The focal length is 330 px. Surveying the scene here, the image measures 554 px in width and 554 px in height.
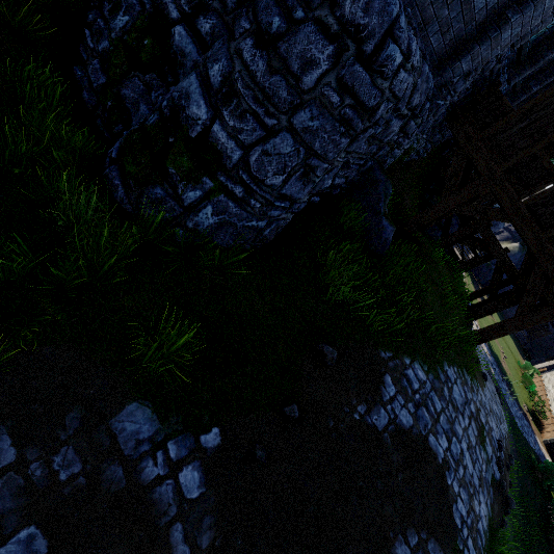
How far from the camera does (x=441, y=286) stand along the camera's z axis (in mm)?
9675

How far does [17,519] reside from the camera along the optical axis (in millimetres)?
3015

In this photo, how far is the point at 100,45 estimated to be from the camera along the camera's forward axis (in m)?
5.46

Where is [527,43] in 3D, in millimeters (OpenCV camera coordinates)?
(7097, -6635, 8780)

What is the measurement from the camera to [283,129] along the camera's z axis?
4101mm

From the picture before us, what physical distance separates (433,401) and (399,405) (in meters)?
1.06

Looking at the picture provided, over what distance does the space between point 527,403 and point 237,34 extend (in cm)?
3477

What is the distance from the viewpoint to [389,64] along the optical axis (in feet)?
12.8

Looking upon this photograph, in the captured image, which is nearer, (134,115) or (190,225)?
(190,225)

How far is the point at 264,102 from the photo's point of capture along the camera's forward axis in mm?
3998

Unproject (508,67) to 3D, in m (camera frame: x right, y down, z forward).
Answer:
(7.55, -6.85, 10.17)

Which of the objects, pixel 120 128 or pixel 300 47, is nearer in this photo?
pixel 300 47

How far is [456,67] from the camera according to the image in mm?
6202

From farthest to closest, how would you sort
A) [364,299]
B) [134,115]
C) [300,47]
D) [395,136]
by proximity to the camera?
[395,136], [364,299], [134,115], [300,47]

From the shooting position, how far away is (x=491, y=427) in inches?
322

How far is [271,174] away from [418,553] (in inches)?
217

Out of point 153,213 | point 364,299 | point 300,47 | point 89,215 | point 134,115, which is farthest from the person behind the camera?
point 364,299

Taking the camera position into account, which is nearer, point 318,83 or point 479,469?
point 318,83

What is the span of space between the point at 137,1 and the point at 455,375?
9.36 meters

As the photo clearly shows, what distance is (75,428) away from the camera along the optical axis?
3.42 metres

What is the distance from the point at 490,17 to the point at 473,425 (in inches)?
316

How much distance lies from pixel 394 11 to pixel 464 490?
24.3 feet

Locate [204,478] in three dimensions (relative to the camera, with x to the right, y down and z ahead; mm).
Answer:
(-783, 2171, 3792)
